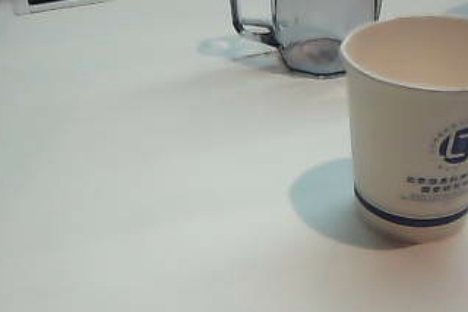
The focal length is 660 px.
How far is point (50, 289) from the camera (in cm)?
30.3
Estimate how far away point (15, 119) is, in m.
0.43
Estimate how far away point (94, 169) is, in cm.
37.9
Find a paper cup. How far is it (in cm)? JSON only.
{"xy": [436, 129], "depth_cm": 27.2}
